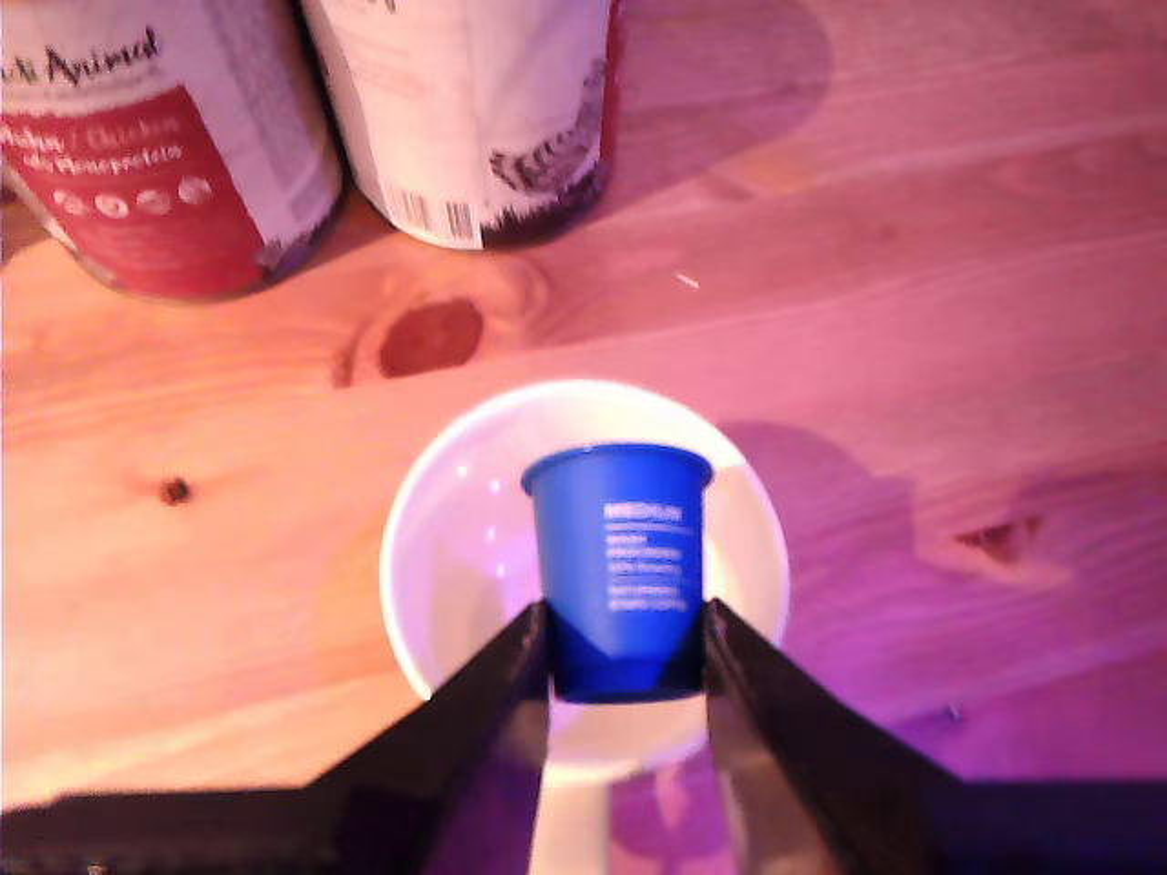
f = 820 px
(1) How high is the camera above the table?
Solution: 23.7 cm.
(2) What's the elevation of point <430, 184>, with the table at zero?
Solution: 4.1 cm.
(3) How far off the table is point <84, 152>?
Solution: 7.5 cm.
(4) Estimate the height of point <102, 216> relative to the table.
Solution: 5.0 cm.
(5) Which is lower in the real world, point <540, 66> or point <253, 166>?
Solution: Point <253, 166>.
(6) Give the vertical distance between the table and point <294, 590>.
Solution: 0.0 cm.
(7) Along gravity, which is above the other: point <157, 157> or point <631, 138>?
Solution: Point <157, 157>.
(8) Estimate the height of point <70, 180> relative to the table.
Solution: 6.5 cm.
